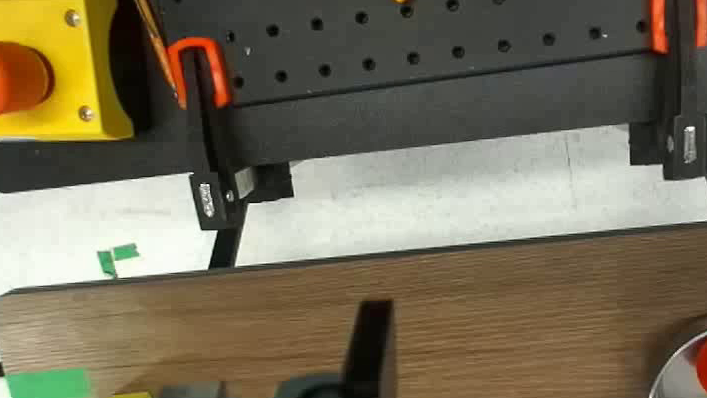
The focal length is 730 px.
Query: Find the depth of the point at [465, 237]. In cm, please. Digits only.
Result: 118.0
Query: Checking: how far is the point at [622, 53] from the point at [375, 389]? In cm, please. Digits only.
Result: 33.4
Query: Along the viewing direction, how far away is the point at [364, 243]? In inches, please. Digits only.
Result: 47.8
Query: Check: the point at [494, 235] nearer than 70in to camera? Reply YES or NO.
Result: YES
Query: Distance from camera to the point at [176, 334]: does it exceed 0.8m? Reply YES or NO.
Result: NO
